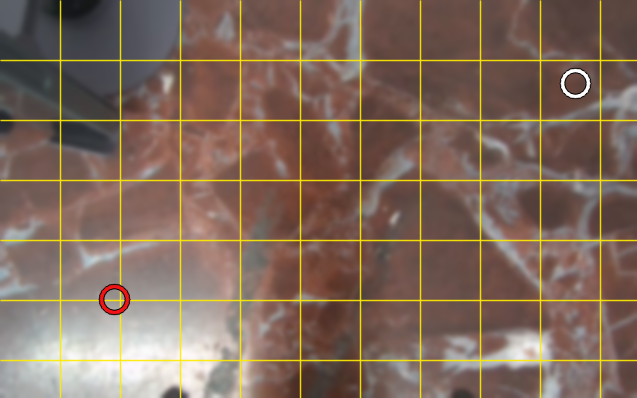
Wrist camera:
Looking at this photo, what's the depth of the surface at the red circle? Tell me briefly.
It's about 0.142 meters away.
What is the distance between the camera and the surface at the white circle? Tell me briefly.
Roughly 0.140 meters from the viewpoint.
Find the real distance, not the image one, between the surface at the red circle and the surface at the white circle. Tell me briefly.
About 0.206 meters, straight-line.
